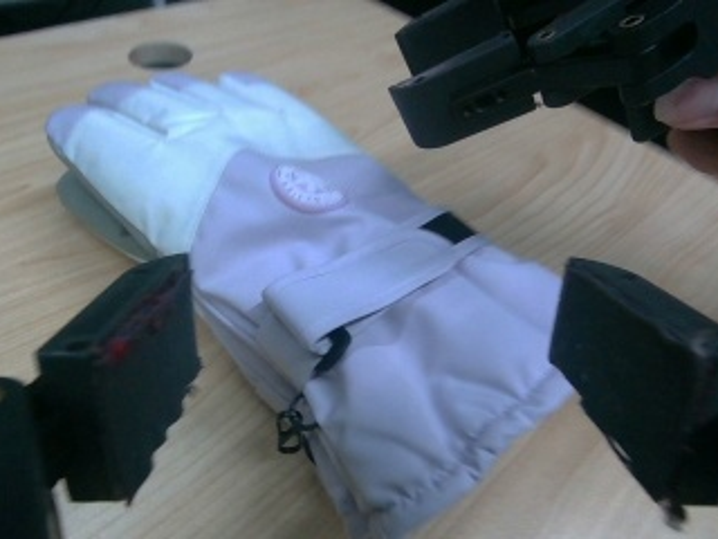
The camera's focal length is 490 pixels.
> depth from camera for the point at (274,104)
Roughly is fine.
228 mm
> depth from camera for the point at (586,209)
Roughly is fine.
324 mm
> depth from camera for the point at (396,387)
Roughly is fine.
144 mm
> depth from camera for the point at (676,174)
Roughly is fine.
367 mm
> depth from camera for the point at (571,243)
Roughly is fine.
299 mm
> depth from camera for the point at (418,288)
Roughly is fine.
159 mm
